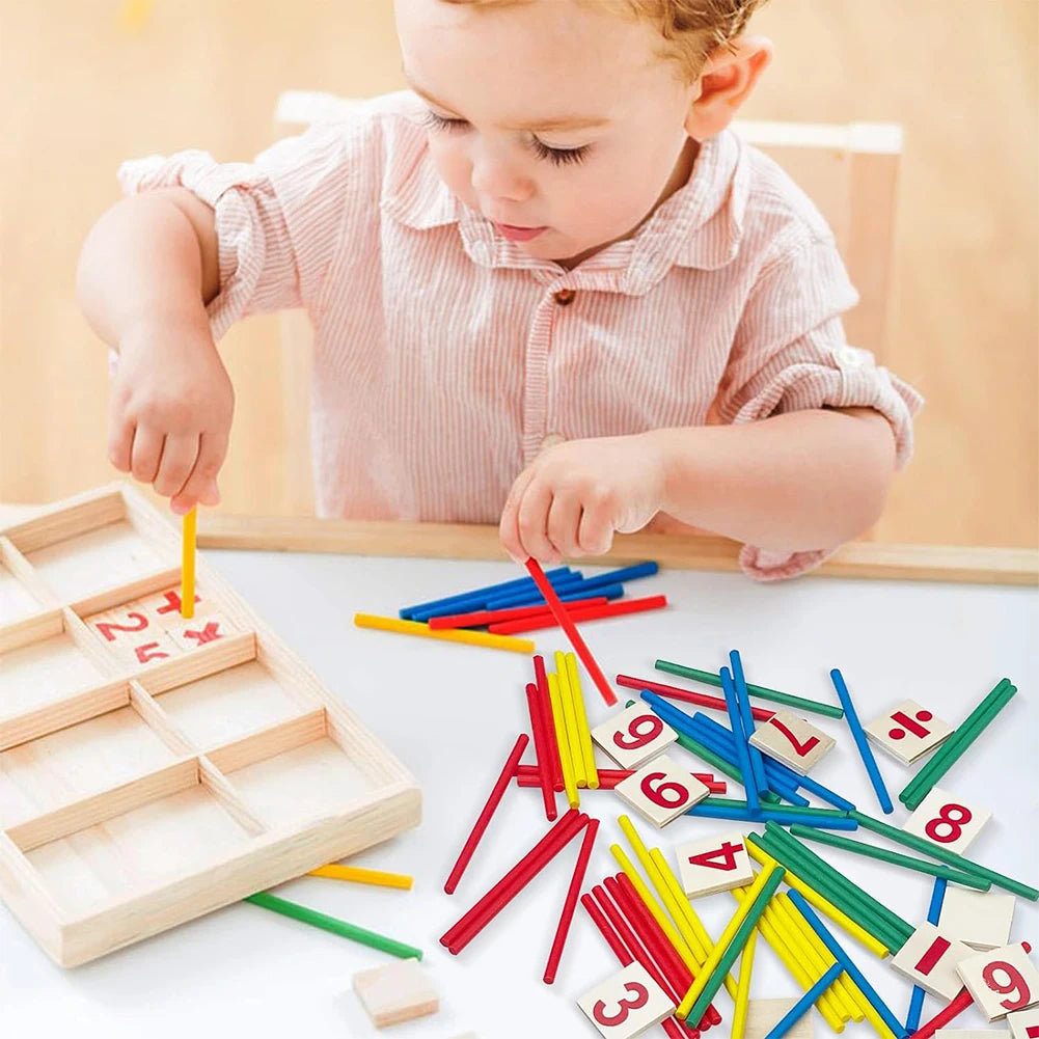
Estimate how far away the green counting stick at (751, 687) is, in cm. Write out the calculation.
Opposite edges: (654, 663), (843, 715)
True span ~ 8.0 cm
Span in the image = sqrt((843 - 654)**2 + (715 - 663)**2) = 196 px
Focal length ~ 3390 px
Distance = focal length * true span / span in the image = 3390 * 8.0 / 196 = 138.4 cm
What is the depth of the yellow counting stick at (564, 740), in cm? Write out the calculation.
Opposite edges: (550, 672), (574, 809)
True span ~ 5.6 cm
Span in the image = sqrt((574 - 550)**2 + (809 - 672)**2) = 139 px
Distance = focal length * true span / span in the image = 3390 * 5.6 / 139 = 136.6 cm
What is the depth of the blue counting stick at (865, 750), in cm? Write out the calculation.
Opposite edges: (833, 669), (889, 813)
True span ~ 6.3 cm
Span in the image = sqrt((889 - 833)**2 + (813 - 669)**2) = 155 px
Distance = focal length * true span / span in the image = 3390 * 6.3 / 155 = 137.8 cm
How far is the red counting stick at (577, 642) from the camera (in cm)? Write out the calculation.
Opposite edges: (528, 560), (614, 705)
True span ~ 6.9 cm
Span in the image = sqrt((614 - 528)**2 + (705 - 560)**2) = 169 px
Distance = focal length * true span / span in the image = 3390 * 6.9 / 169 = 138.4 cm
